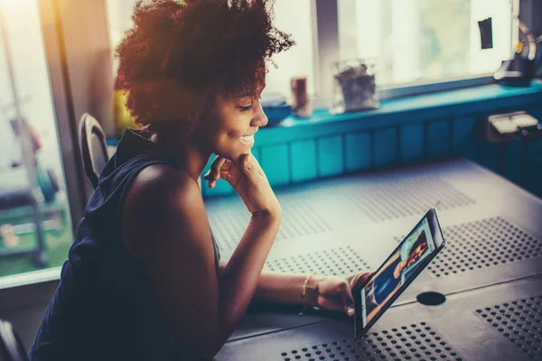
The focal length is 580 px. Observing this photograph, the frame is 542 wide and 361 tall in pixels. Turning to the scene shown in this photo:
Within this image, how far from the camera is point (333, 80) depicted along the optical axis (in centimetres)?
225

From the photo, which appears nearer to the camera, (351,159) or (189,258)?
(189,258)

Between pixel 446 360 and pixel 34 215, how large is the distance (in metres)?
2.97

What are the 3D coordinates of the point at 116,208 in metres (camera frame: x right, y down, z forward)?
(-0.27, 0.05, 1.02)

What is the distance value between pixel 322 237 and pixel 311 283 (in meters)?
0.34

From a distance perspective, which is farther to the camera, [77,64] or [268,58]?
[77,64]

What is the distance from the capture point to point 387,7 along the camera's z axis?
7.88 feet

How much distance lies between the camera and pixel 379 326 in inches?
45.7

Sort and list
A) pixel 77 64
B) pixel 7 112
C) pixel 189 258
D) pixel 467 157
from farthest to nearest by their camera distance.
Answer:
pixel 7 112, pixel 467 157, pixel 77 64, pixel 189 258

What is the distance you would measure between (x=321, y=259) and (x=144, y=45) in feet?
2.30

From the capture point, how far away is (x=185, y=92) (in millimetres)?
1073

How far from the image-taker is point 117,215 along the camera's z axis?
1013 millimetres

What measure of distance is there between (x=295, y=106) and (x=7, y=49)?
2095mm

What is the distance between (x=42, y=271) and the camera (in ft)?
6.82

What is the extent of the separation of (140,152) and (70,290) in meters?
0.29

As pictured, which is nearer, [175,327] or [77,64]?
[175,327]

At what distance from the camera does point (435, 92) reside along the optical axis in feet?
8.04

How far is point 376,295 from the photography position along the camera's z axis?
1138 millimetres

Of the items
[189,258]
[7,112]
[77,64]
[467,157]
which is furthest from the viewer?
[7,112]

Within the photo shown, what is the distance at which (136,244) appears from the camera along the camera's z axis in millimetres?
1001

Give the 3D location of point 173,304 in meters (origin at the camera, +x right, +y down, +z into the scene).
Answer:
(-0.17, 0.21, 1.00)

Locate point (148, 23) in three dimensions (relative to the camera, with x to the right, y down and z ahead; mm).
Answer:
(-228, -292, 1081)

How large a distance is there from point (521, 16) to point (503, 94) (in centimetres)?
45
